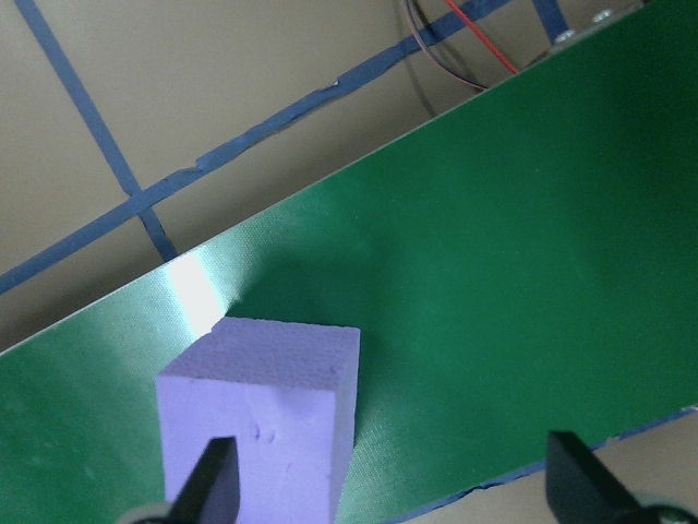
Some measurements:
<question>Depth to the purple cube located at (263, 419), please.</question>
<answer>Around 16.9 cm</answer>
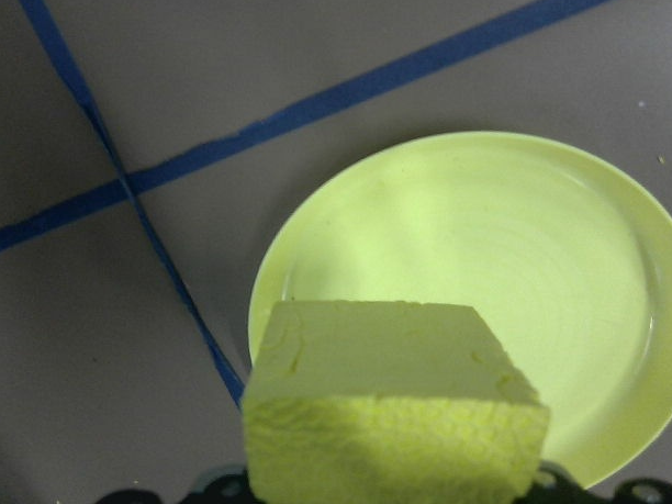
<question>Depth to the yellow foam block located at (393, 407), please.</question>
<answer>Around 9.6 cm</answer>
